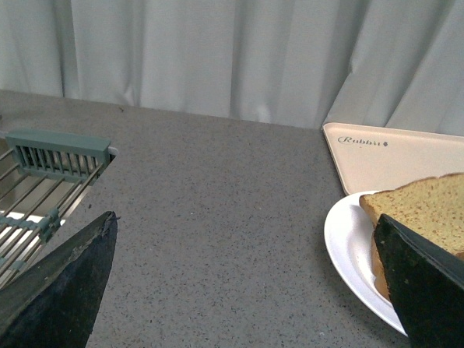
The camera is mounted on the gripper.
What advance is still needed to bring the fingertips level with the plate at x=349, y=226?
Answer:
Approx. 22.4 cm.
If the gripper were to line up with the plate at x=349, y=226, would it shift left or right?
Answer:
Right.
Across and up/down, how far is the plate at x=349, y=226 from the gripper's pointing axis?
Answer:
16.2 cm right / 19.4 cm down.
